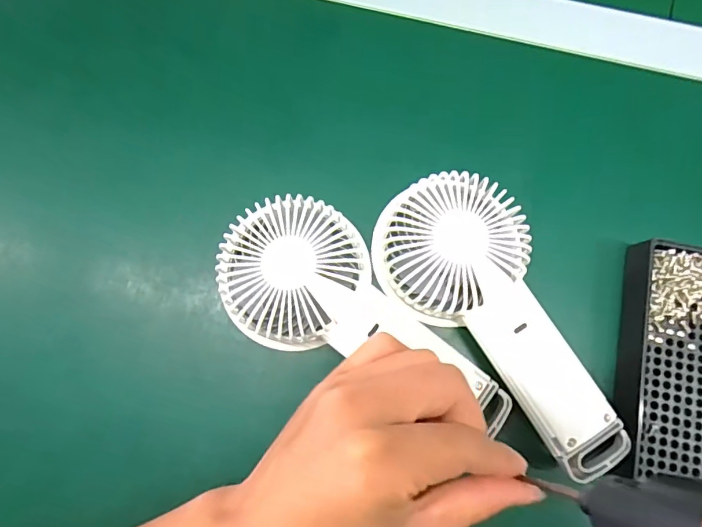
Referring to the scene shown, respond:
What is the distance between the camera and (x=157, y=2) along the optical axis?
32.1cm

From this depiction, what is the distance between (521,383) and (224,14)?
310 mm

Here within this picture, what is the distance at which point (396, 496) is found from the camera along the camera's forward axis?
15.5 cm

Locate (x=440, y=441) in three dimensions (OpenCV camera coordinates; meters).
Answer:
(0.034, 0.067, 0.169)

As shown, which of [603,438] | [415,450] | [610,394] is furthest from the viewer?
[610,394]

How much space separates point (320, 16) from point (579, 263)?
0.242 m

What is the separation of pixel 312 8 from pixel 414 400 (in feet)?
0.909

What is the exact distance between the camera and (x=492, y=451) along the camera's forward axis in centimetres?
18.5

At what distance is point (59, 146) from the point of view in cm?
31.7

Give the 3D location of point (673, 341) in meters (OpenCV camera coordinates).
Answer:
(0.183, 0.045, 0.256)

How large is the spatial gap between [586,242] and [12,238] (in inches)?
14.39

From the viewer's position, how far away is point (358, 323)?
24.1 centimetres

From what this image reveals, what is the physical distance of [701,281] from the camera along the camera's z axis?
0.257m

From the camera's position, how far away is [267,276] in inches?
9.27

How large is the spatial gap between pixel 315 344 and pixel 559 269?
0.158 m

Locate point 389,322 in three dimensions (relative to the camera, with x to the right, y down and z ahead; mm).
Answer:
(21, 32, 243)

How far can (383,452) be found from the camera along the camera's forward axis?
6.14 inches

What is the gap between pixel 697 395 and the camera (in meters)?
0.250

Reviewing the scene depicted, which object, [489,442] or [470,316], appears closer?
[489,442]

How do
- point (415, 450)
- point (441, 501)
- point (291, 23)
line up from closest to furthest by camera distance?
point (415, 450)
point (441, 501)
point (291, 23)

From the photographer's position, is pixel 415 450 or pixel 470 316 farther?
pixel 470 316

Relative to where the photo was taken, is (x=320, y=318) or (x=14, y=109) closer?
(x=320, y=318)

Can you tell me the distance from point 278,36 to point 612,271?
0.272m
